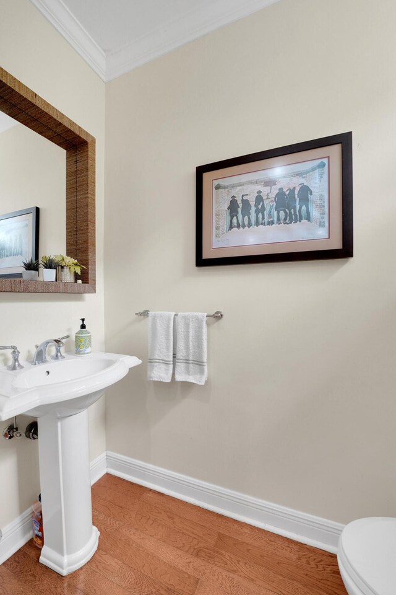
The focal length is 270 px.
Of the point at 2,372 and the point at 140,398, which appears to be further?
the point at 140,398

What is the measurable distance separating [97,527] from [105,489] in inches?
10.5

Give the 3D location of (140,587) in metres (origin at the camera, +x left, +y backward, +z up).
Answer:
(0.22, -1.03, -1.11)

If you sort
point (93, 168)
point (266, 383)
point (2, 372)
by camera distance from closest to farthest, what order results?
1. point (2, 372)
2. point (266, 383)
3. point (93, 168)

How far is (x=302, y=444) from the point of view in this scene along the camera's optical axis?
123cm

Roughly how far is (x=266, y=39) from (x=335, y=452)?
1918 mm

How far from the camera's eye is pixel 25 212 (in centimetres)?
123

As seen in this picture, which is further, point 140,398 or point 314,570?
point 140,398

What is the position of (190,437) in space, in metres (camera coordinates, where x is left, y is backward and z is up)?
(0.04, -1.47, -0.77)

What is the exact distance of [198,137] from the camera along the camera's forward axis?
1424 mm

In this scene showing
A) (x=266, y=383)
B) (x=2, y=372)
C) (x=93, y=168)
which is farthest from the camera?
(x=93, y=168)

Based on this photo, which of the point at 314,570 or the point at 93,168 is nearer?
the point at 314,570

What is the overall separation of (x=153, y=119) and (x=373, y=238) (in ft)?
4.33

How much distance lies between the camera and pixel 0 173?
3.76ft

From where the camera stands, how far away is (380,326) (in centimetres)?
110

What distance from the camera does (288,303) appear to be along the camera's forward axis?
125cm

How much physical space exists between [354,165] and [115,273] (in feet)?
4.40

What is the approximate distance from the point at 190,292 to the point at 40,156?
100cm

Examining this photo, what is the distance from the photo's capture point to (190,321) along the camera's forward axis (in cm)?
139

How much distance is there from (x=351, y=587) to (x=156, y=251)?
1449 mm

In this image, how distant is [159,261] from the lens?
1.53 meters

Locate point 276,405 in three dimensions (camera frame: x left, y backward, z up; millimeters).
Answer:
(-373, -1283, -514)

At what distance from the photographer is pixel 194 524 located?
133cm
